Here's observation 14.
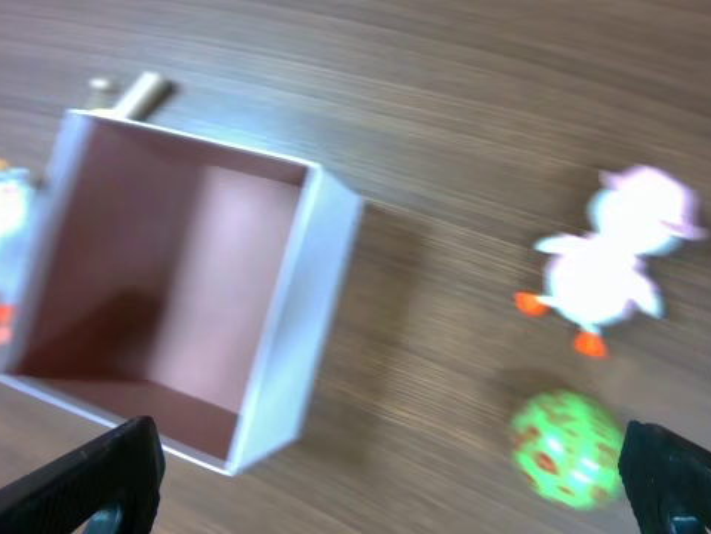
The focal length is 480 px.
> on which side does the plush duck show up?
right
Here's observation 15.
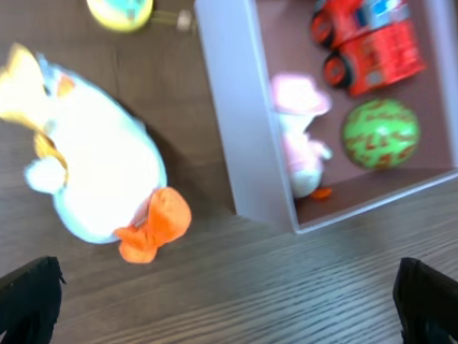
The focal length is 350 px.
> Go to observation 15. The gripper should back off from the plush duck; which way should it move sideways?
right
